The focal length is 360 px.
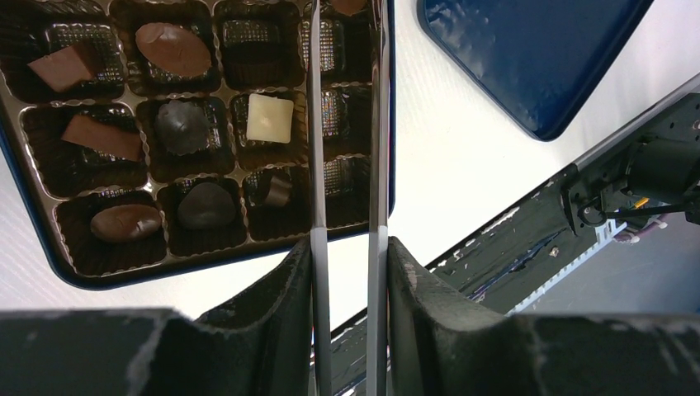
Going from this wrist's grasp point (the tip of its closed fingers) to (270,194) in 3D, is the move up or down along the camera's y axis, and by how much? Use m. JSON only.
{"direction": "up", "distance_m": 0.022}

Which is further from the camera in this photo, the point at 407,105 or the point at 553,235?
the point at 553,235

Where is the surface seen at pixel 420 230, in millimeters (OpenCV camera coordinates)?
(57, 27, 314)

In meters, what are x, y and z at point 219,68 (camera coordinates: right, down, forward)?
(-0.069, -0.066, 0.180)

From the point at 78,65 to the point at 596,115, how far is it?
41.0 centimetres

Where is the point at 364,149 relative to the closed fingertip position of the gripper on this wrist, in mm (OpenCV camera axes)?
(8, -50, 75)

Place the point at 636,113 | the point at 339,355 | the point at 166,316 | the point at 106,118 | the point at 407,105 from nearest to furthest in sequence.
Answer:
the point at 166,316 < the point at 106,118 < the point at 407,105 < the point at 339,355 < the point at 636,113

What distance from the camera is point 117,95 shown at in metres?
0.164

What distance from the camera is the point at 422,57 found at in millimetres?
263

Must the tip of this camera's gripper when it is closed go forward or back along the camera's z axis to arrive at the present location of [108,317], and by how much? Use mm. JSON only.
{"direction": "back", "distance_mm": 115}

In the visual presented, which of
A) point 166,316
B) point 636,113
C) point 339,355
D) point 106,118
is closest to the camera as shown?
point 166,316

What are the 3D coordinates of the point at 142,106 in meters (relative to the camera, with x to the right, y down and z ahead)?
(-0.103, -0.045, 0.171)

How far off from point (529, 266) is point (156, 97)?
1.214 ft

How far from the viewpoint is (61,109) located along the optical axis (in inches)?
6.71

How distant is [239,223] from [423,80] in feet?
0.554

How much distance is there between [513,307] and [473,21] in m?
0.293

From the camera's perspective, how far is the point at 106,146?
7.36 inches

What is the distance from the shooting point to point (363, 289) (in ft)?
1.024

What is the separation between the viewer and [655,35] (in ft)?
1.125

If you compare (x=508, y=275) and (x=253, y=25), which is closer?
(x=253, y=25)

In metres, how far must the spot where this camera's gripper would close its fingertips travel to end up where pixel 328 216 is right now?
0.085

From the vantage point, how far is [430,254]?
0.327 metres

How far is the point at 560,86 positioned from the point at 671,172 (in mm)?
139

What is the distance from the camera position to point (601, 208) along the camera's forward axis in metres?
0.375

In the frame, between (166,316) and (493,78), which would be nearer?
(166,316)

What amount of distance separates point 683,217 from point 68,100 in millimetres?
639

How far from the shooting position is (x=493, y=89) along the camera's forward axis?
293 mm
